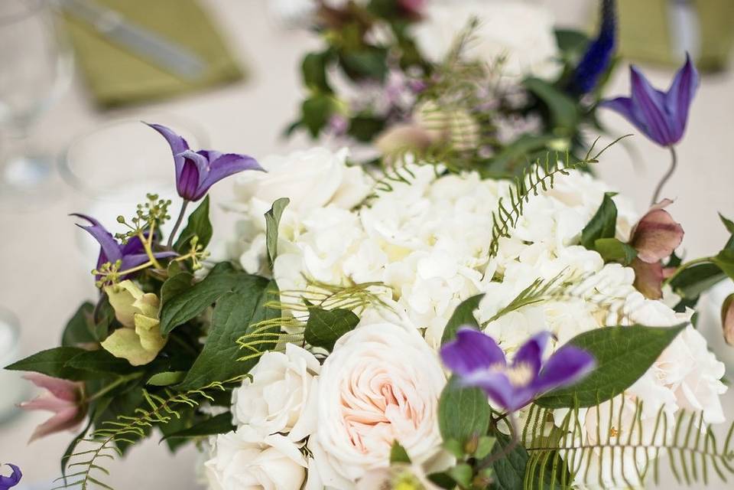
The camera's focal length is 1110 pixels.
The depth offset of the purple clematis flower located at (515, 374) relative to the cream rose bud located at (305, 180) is -19.1 cm.
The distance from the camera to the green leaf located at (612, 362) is 63.6 cm.
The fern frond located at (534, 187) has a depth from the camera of 68.2 cm.
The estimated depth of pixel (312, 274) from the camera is 68.9 cm.
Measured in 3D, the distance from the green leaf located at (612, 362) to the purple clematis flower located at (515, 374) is 10.8 cm.
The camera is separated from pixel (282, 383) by 65.1 cm.
